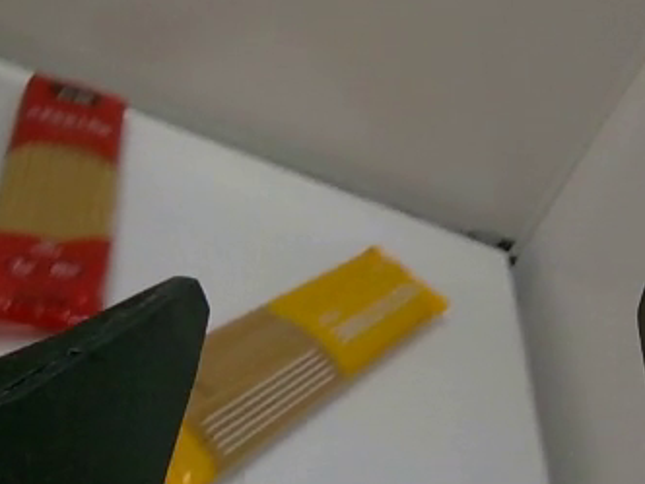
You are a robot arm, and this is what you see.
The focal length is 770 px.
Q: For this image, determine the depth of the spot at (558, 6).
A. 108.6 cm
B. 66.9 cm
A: B
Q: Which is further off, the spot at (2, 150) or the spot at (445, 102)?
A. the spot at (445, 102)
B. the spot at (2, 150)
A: A
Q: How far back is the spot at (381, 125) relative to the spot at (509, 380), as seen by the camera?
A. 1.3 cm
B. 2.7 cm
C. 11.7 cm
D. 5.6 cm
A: C
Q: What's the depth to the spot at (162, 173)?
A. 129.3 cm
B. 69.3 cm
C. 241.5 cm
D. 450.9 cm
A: B
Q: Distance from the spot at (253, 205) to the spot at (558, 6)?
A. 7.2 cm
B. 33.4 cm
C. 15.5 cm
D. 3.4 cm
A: B
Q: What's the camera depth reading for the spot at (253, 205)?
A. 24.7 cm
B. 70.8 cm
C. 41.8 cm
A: B
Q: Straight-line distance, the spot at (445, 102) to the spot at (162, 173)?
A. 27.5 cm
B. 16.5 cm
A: A
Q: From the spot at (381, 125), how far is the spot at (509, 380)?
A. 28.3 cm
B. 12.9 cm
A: A
